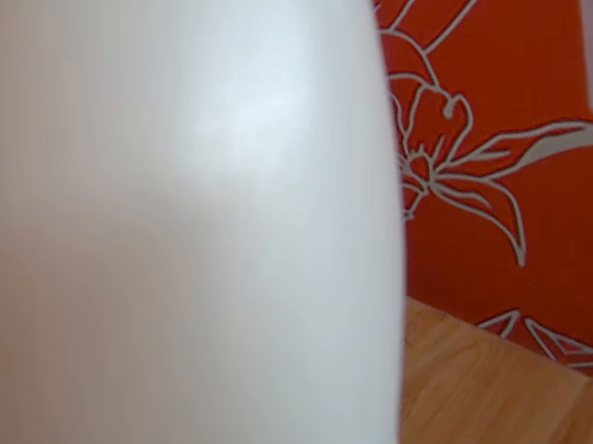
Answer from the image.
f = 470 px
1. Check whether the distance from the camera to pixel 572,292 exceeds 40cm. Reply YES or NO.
YES.
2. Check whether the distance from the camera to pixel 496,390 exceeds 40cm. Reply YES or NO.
YES.
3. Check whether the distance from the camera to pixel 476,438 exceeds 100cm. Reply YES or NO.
NO.
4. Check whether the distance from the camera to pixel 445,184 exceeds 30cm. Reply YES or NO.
YES.
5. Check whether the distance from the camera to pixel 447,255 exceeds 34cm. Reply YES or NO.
YES.
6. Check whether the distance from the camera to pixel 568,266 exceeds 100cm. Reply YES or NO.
NO.
